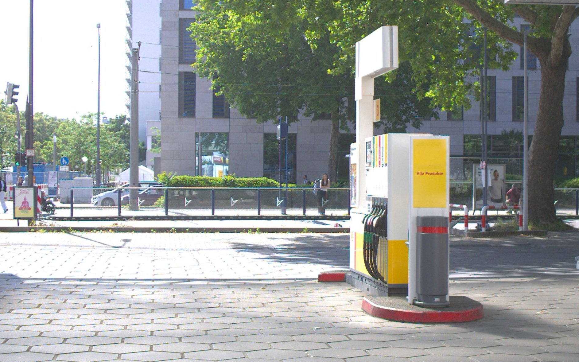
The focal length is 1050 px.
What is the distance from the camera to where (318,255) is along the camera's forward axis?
20533 mm

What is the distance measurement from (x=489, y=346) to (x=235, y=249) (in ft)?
45.5

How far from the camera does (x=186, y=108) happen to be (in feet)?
253

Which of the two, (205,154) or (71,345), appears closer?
(71,345)

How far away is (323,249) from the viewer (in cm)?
2273

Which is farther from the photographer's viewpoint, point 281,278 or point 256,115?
point 256,115

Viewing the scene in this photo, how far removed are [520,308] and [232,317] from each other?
134 inches

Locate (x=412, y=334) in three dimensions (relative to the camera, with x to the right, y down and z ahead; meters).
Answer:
(1.15, 1.43, 9.88)

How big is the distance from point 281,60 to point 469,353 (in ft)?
188

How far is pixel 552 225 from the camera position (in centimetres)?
3109

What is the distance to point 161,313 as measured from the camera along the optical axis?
11.2 m

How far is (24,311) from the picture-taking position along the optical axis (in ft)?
37.1

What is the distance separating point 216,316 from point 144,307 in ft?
3.97

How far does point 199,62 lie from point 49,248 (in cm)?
5692

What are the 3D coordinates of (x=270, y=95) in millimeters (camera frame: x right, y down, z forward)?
(-1152, -5077, 62997)

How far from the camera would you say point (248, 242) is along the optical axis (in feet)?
79.0

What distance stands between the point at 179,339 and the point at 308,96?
5387cm

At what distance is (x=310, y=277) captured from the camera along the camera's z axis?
15.5m

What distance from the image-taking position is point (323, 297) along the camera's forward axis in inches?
502

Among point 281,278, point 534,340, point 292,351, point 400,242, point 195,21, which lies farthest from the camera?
point 195,21

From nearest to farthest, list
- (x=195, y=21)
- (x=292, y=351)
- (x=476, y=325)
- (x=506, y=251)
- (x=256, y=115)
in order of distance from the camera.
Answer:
(x=292, y=351) < (x=476, y=325) < (x=506, y=251) < (x=256, y=115) < (x=195, y=21)

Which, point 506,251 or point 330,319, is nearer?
point 330,319

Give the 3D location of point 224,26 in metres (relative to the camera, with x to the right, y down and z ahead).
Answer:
(-3.91, -9.24, 63.16)
